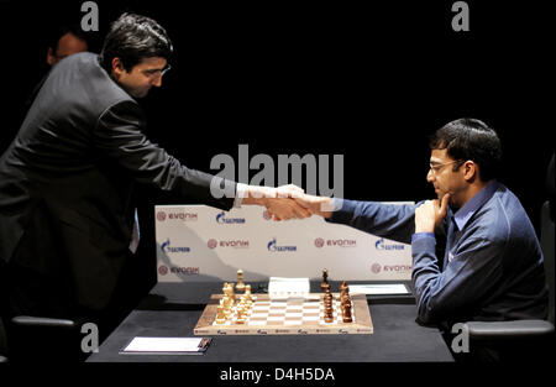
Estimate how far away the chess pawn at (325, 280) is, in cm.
336.7
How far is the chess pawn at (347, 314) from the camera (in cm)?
270.7
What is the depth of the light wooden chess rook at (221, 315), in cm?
274.0
